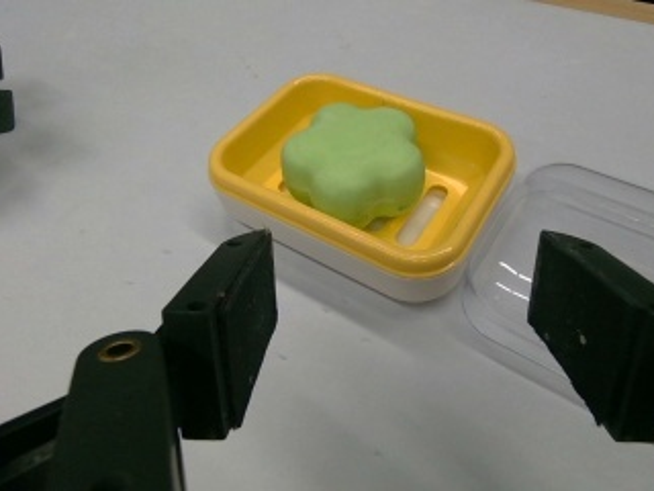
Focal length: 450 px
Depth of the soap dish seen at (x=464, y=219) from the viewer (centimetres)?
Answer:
17.4
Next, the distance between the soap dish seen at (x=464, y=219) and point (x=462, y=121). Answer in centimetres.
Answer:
6.1
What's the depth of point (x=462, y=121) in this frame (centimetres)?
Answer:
20.9
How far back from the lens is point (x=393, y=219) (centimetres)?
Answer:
21.0
